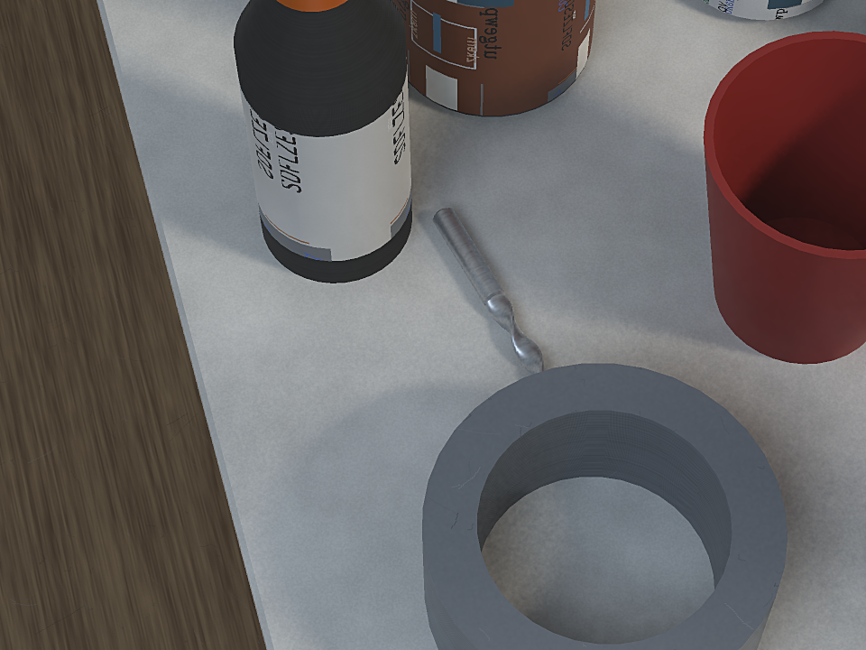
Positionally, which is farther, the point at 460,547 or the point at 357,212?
the point at 357,212

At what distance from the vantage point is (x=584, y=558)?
2.196 feet

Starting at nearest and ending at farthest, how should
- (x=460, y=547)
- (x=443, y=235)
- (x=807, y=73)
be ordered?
(x=460, y=547)
(x=807, y=73)
(x=443, y=235)

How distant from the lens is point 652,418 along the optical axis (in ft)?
2.10

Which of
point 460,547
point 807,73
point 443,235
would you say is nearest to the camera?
point 460,547

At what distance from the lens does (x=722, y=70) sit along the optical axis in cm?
76.3

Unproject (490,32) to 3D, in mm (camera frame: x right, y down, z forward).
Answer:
(19, -99, 706)

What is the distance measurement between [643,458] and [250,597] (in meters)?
0.93

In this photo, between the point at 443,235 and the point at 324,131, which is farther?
the point at 443,235

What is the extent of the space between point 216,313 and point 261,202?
0.140ft

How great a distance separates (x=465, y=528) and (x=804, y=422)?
0.446ft

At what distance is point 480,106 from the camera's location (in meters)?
0.74

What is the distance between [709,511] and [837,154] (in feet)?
0.44

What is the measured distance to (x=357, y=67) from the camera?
0.62 meters

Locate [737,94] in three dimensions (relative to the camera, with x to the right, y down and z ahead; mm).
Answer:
(96, -73, 659)

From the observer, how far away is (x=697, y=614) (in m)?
0.61

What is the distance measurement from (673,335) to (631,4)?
0.462 ft

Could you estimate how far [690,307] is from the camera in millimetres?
714

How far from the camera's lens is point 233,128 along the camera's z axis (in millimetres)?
752

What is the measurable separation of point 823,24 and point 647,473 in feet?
0.67

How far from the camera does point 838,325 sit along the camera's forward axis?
0.67m

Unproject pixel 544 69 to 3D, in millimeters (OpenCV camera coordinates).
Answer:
(39, -89, 732)

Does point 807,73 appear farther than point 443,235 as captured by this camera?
No
